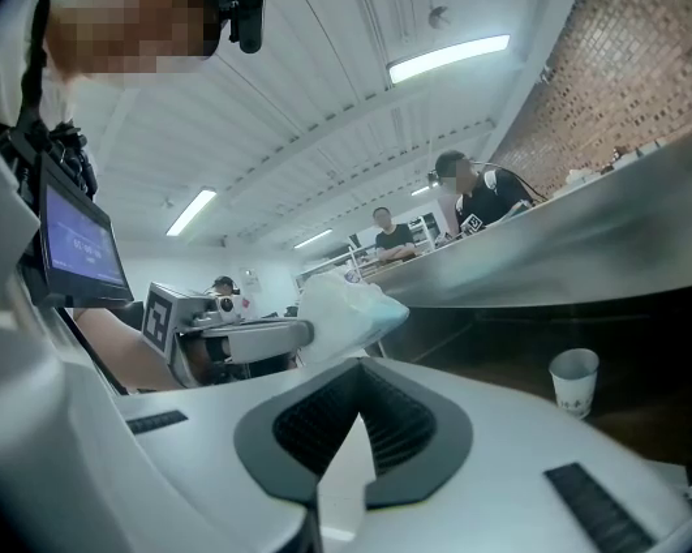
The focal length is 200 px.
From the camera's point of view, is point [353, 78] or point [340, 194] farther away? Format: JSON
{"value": "point [340, 194]"}

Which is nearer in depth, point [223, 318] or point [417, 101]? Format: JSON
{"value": "point [223, 318]"}

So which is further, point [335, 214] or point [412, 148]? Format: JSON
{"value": "point [335, 214]"}

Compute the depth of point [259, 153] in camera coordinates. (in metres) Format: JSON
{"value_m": 2.01}

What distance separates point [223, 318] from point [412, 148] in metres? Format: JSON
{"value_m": 3.46}

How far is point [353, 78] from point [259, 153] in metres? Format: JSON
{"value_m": 1.35}

